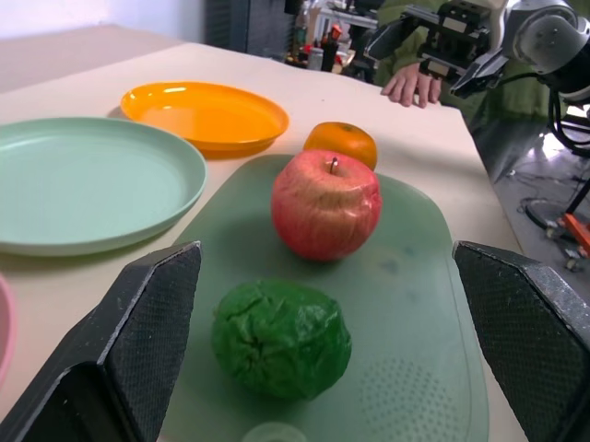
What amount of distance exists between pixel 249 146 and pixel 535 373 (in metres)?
0.344

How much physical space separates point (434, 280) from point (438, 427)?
113 mm

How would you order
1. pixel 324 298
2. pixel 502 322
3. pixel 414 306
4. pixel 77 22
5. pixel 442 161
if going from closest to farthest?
pixel 502 322 → pixel 324 298 → pixel 414 306 → pixel 442 161 → pixel 77 22

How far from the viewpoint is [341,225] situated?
22.4cm

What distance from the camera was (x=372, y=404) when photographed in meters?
0.182

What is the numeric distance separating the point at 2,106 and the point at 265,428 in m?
0.438

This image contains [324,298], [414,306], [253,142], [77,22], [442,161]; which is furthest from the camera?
[77,22]

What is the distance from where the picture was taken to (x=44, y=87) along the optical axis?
45.1cm

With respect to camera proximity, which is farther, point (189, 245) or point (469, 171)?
point (469, 171)

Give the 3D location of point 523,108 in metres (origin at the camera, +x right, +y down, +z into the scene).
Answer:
(0.558, -0.282, 0.879)

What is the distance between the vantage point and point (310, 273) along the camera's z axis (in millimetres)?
252

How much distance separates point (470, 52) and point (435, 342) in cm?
26.0

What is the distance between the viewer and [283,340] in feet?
0.483

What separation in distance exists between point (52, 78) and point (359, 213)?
19.11 inches

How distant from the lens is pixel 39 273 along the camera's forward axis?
0.214m

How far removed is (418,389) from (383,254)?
0.365ft

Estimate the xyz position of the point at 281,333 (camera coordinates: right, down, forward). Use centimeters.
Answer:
(-0.6, 4.6, 14.9)

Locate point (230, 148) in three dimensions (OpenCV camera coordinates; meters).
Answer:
(-0.065, -0.075, 0.368)

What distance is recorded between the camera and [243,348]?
0.491 feet

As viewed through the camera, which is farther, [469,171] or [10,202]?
[469,171]

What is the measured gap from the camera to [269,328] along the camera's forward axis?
15.0 centimetres

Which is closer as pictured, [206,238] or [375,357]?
[375,357]

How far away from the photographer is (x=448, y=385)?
198 mm
